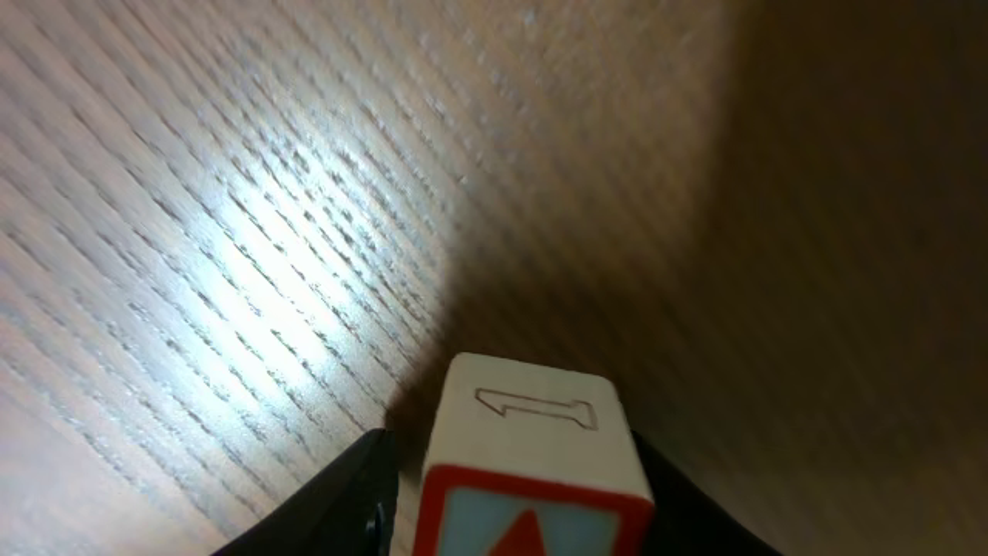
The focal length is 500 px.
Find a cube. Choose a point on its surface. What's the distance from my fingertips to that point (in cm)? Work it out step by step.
Where the fingertips would meet: at (492, 456), depth ~ 9.5 cm
Cube: at (536, 491), depth ~ 6.3 cm
Ahead = object depth - fingertip depth = 6.3 - 9.5 = -3.2 cm
Right of the fingertips ~ 0.6 cm
Down from the fingertips ~ -0.7 cm
Total distance = sqrt(ahead**2 + right**2 + down**2) = sqrt((-3.2)**2 + 0.6**2 + (-0.7)**2) = 3.3 cm
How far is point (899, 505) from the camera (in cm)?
10.1
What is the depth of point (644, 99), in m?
0.077
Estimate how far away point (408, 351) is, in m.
0.093
